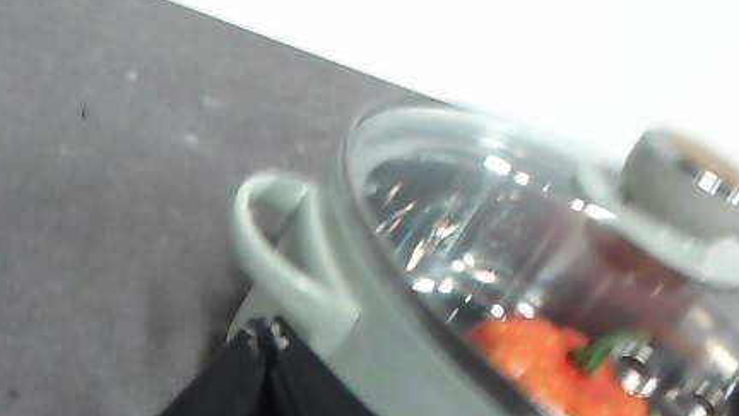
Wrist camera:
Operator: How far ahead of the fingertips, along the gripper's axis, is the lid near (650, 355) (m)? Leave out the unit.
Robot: 0.198
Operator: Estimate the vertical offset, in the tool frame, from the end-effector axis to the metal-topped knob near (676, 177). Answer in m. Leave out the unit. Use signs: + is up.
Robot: -0.022
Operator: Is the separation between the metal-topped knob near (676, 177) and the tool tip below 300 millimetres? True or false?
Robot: true
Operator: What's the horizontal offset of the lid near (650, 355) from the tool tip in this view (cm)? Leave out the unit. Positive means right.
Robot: +17.9
